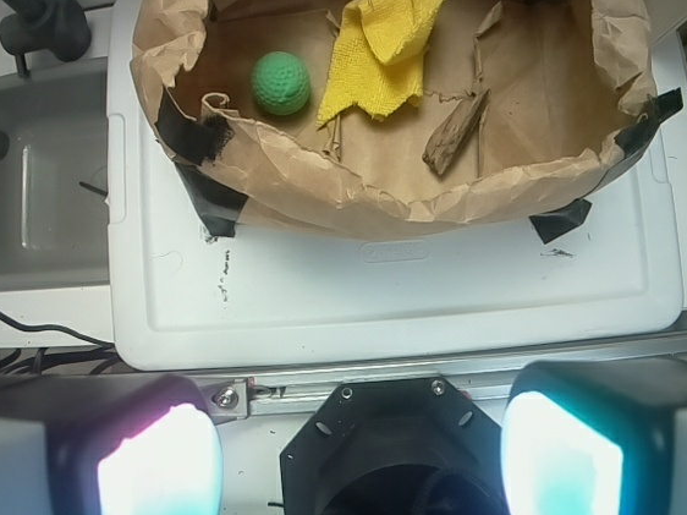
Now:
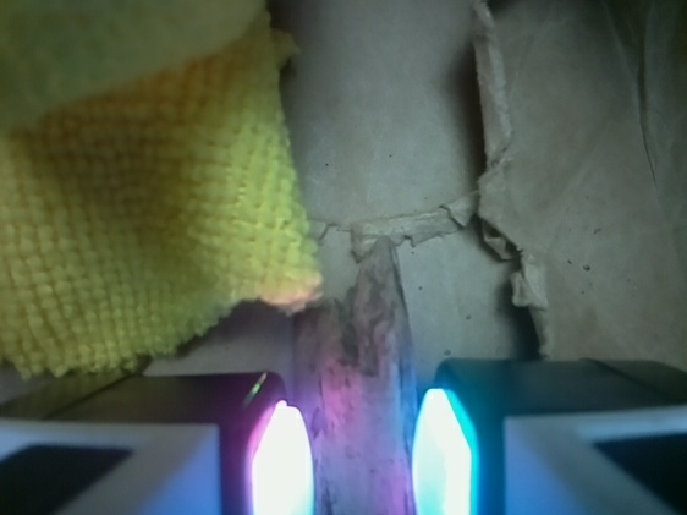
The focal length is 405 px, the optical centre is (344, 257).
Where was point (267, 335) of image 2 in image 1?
[414, 117]
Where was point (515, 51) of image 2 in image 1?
[491, 48]
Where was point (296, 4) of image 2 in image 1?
[431, 35]
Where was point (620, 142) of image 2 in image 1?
[530, 76]
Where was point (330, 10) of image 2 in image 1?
[440, 37]
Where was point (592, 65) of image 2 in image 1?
[522, 51]
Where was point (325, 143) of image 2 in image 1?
[435, 72]
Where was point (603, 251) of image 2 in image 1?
[517, 108]
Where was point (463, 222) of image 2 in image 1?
[470, 94]
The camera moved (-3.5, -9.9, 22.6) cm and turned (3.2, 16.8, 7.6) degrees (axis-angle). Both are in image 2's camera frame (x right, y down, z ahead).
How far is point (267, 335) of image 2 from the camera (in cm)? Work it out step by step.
Match in image 1: (414, 117)
Lens distortion: small
Without the rotation = (414, 117) rotated by (-3.2, -16.8, -7.6) degrees = (277, 142)
Parallax in y = 142 - 335 = -193 px
Pixels from centre = 142 - 257 = -115 px
Depth = (focal length * move down - pixels from centre * move ahead) / parallax = (405 * (-9.9) - (-115) * 22.6) / (-193) = (-4009.5 - (-2599)) / (-193) = -1410.5 / (-193) = 7.3 cm
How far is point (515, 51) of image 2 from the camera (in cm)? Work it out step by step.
Match in image 1: (491, 48)
Lens distortion: too large to triangulate
Depth by eye ~ 7.8 cm
